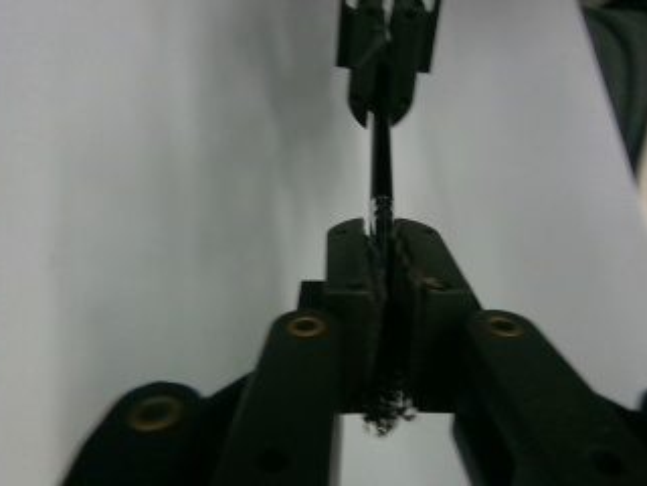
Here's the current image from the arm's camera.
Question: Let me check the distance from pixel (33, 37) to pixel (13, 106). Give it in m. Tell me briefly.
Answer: approx 0.041 m

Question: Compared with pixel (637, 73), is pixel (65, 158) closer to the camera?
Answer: yes

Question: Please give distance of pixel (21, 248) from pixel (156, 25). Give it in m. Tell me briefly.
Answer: Roughly 0.137 m in a straight line.

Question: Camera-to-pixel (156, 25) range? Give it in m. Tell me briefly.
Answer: Depth: 0.242 m.

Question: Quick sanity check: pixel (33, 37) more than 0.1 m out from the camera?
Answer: yes

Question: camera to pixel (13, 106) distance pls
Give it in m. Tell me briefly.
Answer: 0.233 m or so.

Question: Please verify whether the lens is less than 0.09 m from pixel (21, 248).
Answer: no

